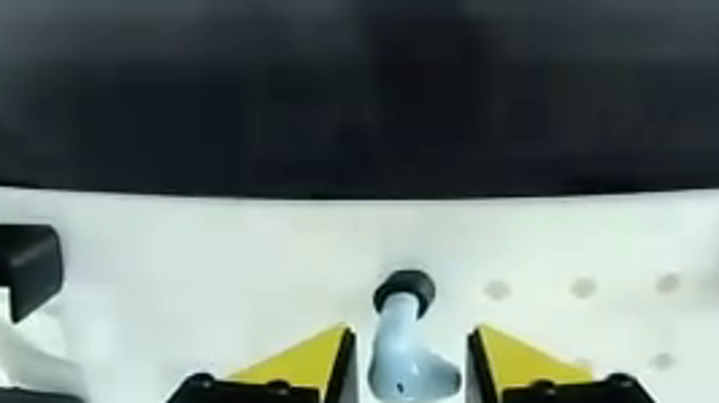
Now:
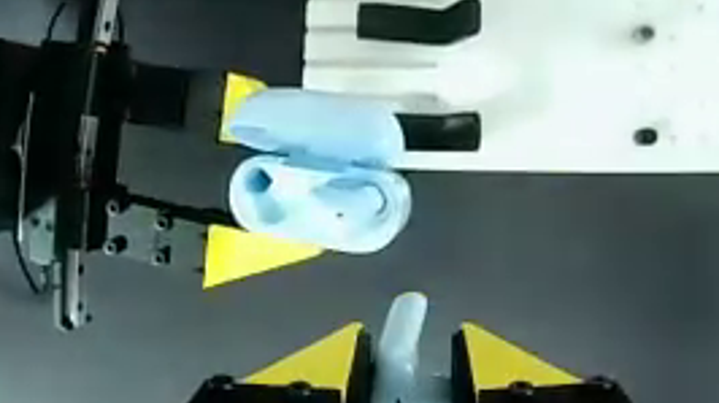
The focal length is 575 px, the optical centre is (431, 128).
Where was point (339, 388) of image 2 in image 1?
on the gripper
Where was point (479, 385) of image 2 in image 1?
on the gripper
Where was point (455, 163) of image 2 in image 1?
out of view
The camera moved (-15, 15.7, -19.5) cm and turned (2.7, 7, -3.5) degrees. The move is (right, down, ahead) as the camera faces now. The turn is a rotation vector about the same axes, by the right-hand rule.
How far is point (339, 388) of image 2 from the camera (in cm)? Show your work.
Same point in image 1: it moves with the camera, so can't triangulate
Depth by eye ≈ 8.1 cm
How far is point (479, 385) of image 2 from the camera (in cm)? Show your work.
Same point in image 1: it moves with the camera, so can't triangulate
Depth by eye ≈ 8.8 cm
